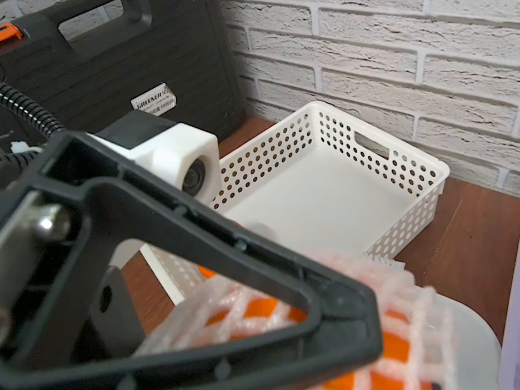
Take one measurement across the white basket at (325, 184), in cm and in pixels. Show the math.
Actual span ≈ 27.1 cm
Opposite edges: (245, 144), (419, 232)
Apparent span = √((419 − 245)² + (232 − 144)²) = 195 px
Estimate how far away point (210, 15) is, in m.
0.602
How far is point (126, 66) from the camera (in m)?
0.531
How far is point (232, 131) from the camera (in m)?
0.707
